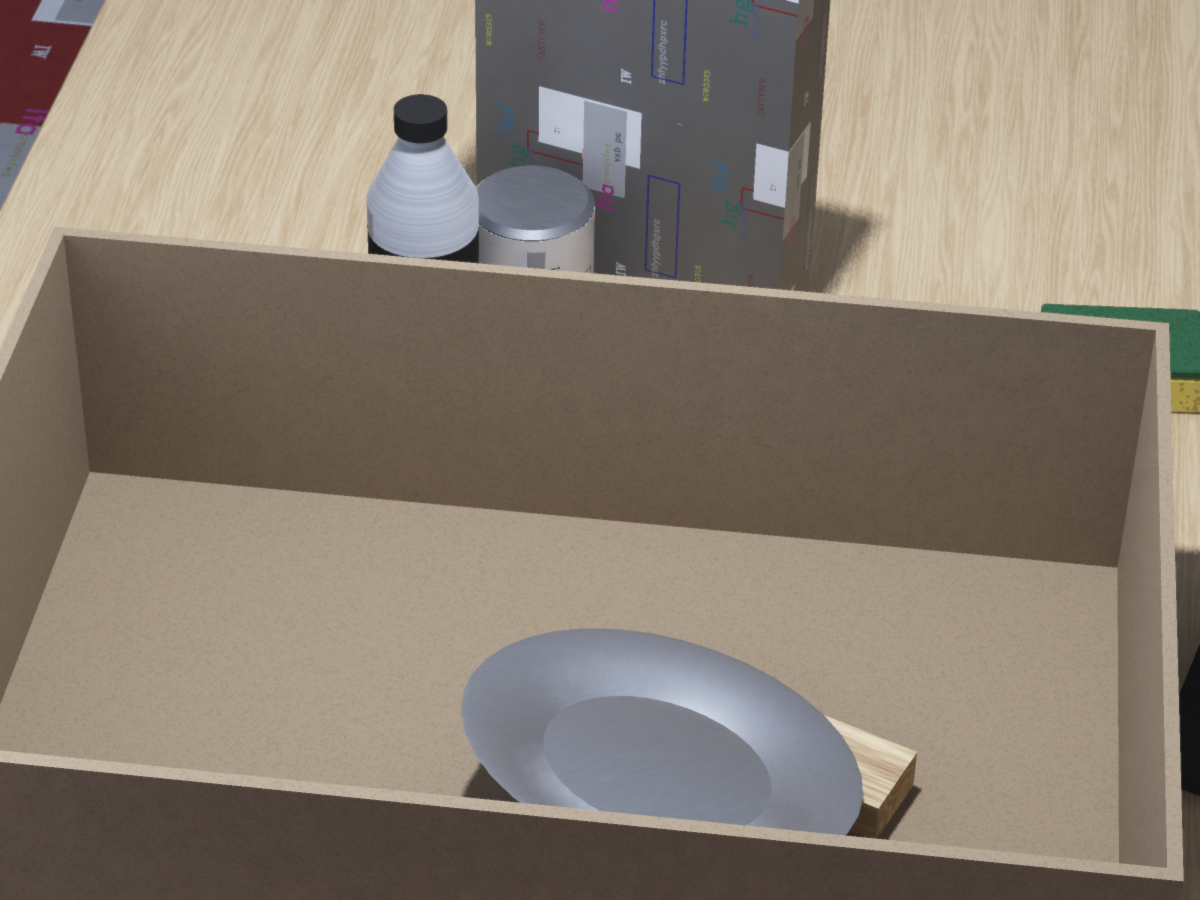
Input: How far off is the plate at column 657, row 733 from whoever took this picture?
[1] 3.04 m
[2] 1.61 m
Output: [2] 1.61 m
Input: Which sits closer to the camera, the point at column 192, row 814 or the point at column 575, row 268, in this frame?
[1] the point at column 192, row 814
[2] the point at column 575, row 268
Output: [1] the point at column 192, row 814
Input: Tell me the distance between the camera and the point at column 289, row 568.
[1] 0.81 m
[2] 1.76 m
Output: [2] 1.76 m
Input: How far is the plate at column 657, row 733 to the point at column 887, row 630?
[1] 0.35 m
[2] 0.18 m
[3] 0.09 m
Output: [2] 0.18 m
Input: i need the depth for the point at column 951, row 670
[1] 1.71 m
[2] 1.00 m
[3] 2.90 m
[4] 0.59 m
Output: [1] 1.71 m
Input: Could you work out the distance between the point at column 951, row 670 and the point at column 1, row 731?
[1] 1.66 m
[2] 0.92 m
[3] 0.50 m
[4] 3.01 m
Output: [3] 0.50 m
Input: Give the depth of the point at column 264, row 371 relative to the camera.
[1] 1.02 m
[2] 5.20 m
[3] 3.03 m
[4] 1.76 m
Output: [4] 1.76 m
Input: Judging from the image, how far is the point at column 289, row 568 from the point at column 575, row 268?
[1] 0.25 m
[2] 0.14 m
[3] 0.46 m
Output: [1] 0.25 m
